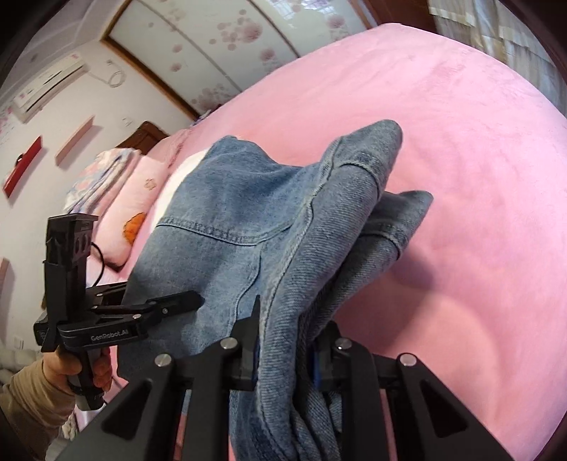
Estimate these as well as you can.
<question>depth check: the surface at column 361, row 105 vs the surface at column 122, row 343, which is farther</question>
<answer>I'd go with the surface at column 361, row 105.</answer>
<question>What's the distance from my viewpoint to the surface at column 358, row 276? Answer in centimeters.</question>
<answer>Roughly 10 centimeters from the viewpoint.</answer>
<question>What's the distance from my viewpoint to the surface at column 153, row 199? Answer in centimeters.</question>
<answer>About 98 centimeters from the camera.</answer>
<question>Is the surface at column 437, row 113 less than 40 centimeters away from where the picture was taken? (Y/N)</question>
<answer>Y</answer>
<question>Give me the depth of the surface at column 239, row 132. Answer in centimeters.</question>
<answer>The depth is 71 centimeters.</answer>
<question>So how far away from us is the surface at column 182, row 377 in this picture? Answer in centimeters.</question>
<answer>Maybe 6 centimeters.</answer>
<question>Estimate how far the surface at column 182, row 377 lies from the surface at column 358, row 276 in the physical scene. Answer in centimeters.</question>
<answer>roughly 9 centimeters</answer>
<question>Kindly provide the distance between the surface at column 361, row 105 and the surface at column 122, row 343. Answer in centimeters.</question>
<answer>Straight line: 48 centimeters.</answer>
